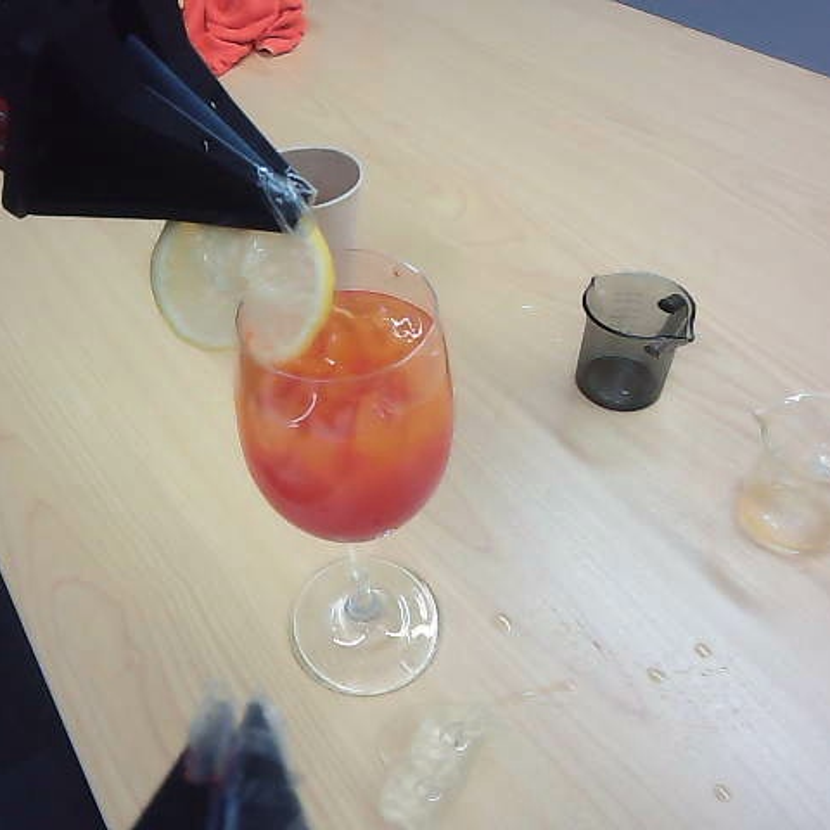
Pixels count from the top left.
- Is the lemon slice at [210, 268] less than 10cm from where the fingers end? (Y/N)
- N
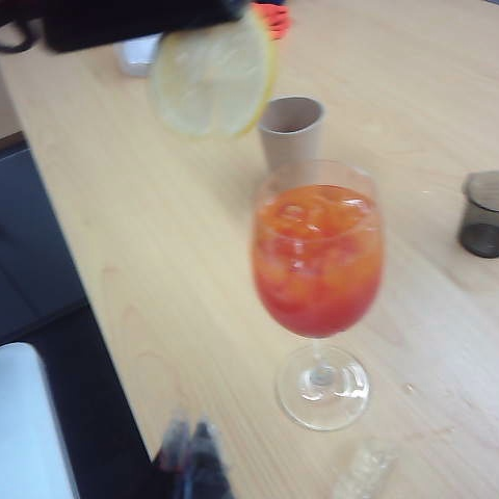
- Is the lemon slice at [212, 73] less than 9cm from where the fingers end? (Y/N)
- N
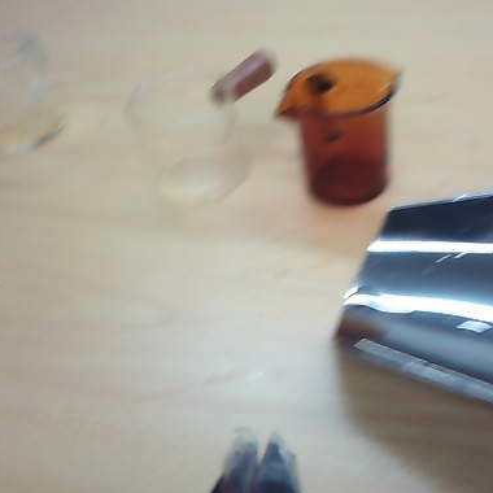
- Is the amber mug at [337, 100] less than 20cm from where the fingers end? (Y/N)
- N
